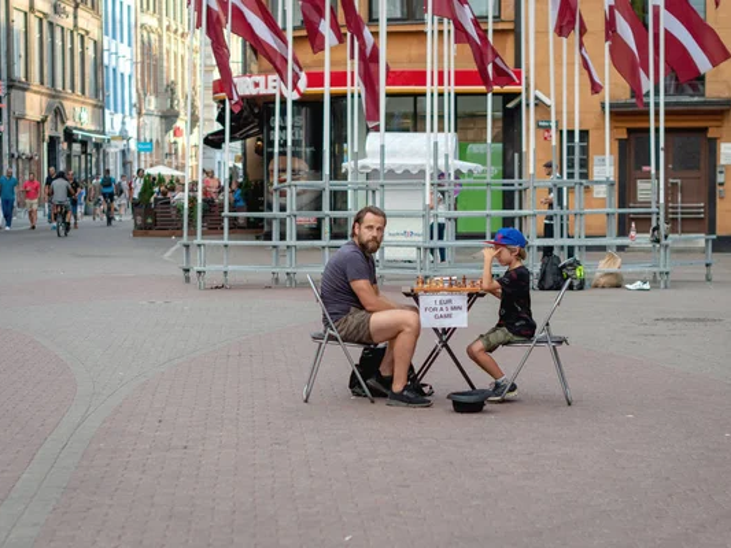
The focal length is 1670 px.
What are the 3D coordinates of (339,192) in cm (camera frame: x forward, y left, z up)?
(3541, 55, 173)

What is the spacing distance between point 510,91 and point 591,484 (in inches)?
1049

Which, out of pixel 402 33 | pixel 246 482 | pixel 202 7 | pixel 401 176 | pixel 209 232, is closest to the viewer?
pixel 246 482

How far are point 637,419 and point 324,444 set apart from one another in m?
2.08

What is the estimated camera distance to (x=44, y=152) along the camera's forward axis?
66675 mm

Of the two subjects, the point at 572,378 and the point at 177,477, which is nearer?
the point at 177,477

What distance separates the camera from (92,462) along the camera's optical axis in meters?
8.49

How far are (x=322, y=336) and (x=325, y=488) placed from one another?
10.5 feet

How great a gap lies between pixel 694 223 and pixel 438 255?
40.2ft

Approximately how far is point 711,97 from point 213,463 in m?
26.2

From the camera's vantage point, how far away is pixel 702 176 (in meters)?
33.5

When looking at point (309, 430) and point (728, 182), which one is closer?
point (309, 430)

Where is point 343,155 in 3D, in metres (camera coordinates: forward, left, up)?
(35.63, 0.47, 2.53)

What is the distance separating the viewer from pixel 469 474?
320 inches

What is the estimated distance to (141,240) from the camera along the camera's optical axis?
3908 centimetres

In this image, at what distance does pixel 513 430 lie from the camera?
31.6 feet

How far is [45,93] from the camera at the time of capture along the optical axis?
220ft

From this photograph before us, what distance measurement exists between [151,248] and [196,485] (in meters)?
26.8

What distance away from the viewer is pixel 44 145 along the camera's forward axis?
66.7m

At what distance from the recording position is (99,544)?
6.60 meters

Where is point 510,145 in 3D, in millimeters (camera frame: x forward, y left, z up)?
(34725, -3018, 2662)

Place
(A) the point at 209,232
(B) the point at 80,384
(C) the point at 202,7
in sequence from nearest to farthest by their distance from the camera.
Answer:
1. (B) the point at 80,384
2. (C) the point at 202,7
3. (A) the point at 209,232

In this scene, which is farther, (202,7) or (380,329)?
(202,7)
